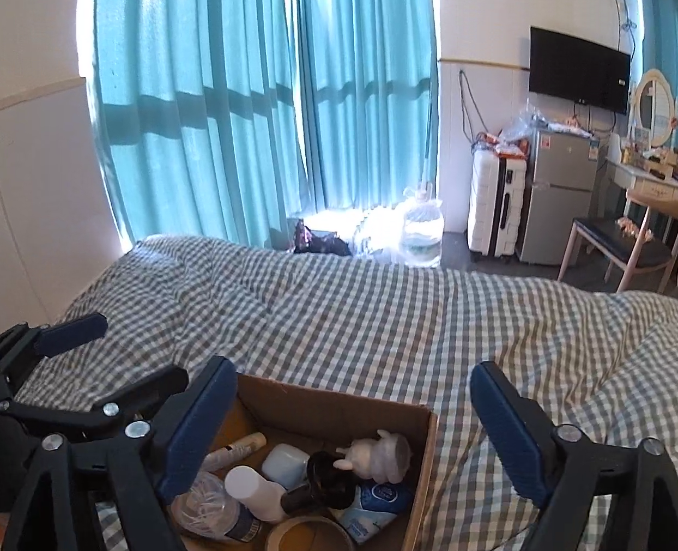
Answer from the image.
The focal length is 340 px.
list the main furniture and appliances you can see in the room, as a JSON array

["bed", "TV", "fridge", "chair", "dressing table with mirror"]

Let me know the depth of the spot at (374, 507).

26.1 centimetres

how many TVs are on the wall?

just one

Between the slim pale tube at (241, 449) and the white plastic bottle at (254, 492), which is further from where the shot was taken?

the slim pale tube

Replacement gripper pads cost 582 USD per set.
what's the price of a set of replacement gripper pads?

582 USD

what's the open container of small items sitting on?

It's sitting on a bed with a checkered cover.

